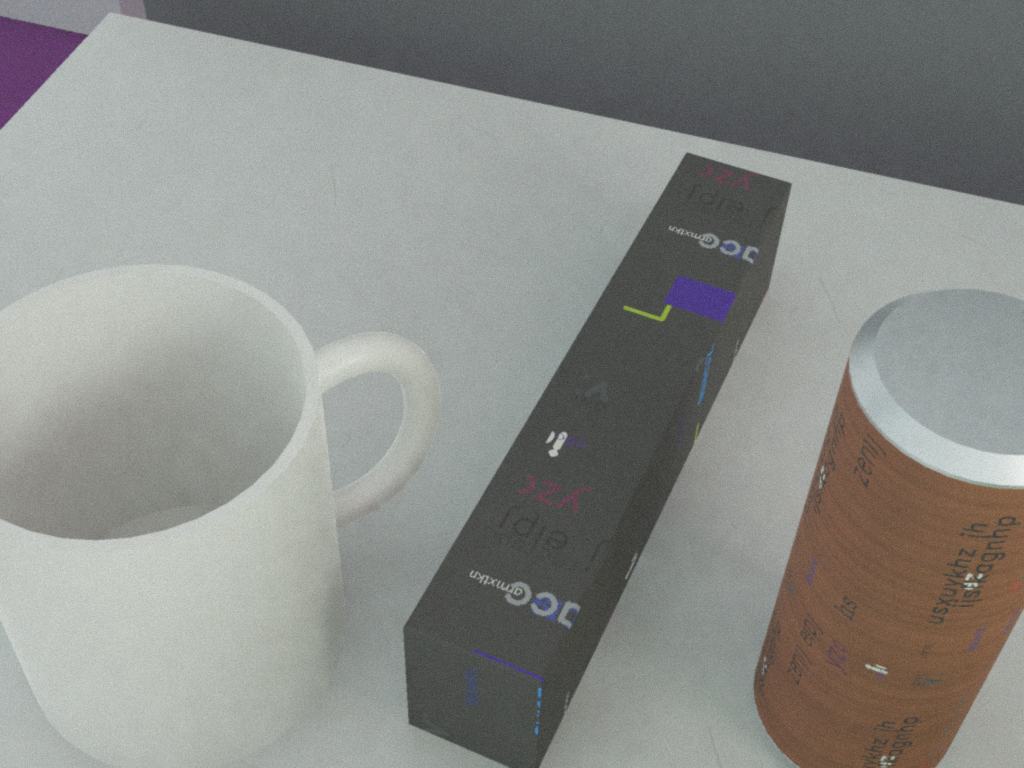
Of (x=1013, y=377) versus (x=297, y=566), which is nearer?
(x=1013, y=377)

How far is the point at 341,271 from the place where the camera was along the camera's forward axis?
0.484 metres

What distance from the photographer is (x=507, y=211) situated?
507 mm

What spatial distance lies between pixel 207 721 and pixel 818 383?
0.734 ft

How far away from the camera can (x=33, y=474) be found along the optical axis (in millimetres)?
362

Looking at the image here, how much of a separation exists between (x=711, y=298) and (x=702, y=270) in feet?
0.040

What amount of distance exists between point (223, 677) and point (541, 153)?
26.7cm

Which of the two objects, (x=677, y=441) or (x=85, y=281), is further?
(x=677, y=441)

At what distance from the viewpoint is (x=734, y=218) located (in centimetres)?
43.4

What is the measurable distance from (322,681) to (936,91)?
0.338 metres

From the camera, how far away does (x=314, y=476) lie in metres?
0.319

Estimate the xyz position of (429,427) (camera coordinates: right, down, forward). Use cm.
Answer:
(-2.2, 1.2, 37.5)

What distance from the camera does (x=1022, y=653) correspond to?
0.387 metres

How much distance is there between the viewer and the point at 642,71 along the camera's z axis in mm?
579

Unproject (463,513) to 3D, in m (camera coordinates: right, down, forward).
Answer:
(-0.014, 0.039, 0.415)

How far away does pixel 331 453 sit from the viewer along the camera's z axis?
429mm

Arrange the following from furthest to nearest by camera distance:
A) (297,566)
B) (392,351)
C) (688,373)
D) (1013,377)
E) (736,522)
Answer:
1. (736,522)
2. (688,373)
3. (392,351)
4. (297,566)
5. (1013,377)

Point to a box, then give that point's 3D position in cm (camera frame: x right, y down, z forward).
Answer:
(592, 471), at (2.1, 2.3, 36.5)
